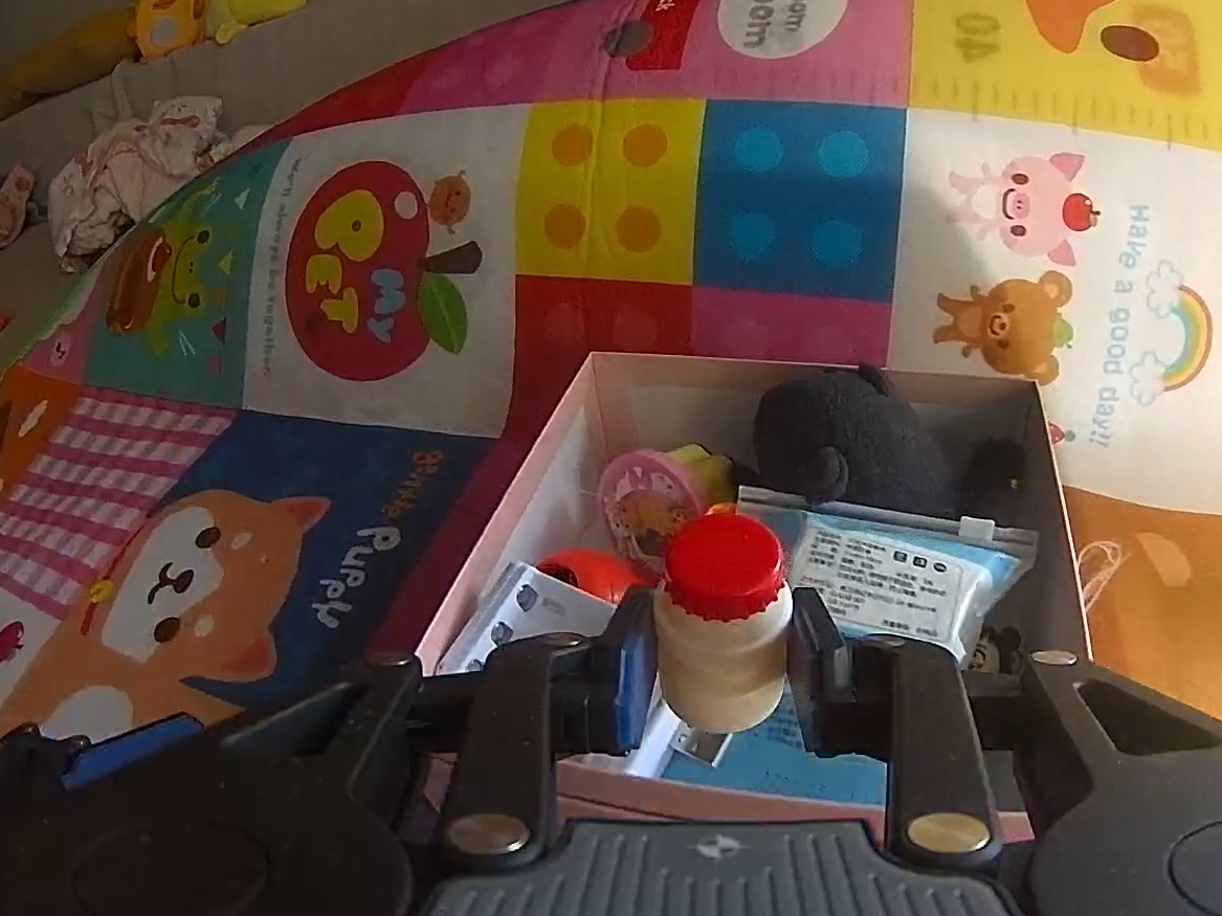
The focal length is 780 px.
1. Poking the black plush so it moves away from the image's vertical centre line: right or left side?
Left
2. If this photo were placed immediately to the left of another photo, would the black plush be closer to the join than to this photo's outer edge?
Yes
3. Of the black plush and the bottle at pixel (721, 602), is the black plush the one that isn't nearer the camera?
Yes
